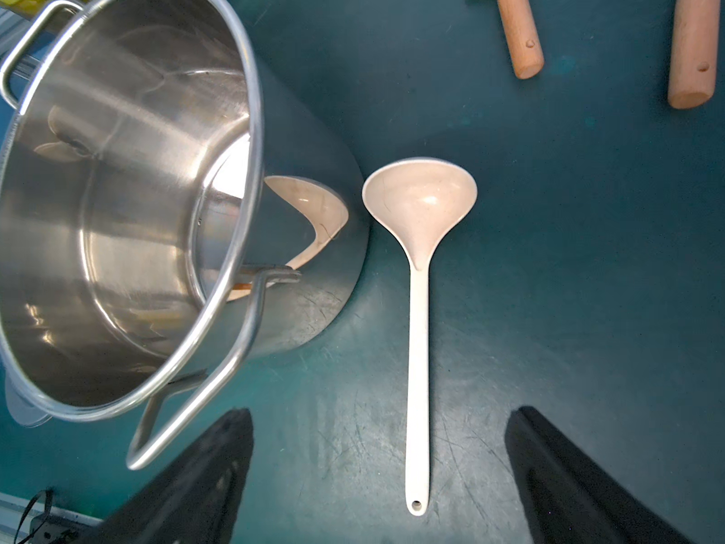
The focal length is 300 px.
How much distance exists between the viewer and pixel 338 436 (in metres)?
0.299

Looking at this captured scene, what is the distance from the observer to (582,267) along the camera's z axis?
23.5 cm

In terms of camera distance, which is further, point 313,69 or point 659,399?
point 313,69

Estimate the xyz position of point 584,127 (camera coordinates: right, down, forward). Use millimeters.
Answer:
(186, -113, 243)

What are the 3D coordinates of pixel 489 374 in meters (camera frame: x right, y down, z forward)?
(0.107, 0.079, 0.253)

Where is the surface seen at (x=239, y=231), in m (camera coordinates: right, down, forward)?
(-0.060, -0.019, 0.150)

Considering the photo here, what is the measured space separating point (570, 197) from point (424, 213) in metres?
0.119

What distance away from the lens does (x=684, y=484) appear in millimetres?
201

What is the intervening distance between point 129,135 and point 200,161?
7.6 centimetres

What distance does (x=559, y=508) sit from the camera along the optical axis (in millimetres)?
78

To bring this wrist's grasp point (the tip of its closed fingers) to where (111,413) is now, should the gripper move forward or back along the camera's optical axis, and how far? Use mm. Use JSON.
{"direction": "forward", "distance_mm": 62}

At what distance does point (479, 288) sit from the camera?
0.263 meters

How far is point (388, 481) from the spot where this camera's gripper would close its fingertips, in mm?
221

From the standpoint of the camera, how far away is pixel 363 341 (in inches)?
11.80

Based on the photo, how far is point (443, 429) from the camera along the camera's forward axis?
263 mm

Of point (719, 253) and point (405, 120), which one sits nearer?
point (719, 253)

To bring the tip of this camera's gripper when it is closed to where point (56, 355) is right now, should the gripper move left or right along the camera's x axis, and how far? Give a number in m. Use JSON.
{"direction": "left", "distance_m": 0.217}

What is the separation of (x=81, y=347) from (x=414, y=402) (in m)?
0.265

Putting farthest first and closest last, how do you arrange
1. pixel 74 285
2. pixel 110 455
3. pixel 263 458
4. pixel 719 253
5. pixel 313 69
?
pixel 110 455 → pixel 313 69 → pixel 263 458 → pixel 74 285 → pixel 719 253

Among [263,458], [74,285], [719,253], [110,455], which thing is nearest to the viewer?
[719,253]

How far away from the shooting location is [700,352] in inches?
8.02

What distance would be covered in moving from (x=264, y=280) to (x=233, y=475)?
0.089 m

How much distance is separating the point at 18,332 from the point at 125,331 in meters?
0.066

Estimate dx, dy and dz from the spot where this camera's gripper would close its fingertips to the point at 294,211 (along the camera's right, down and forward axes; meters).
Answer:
(-0.045, -0.081, 0.090)

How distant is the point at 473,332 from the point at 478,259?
2.32 inches

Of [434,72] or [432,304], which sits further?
[434,72]

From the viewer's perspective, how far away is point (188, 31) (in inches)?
9.24
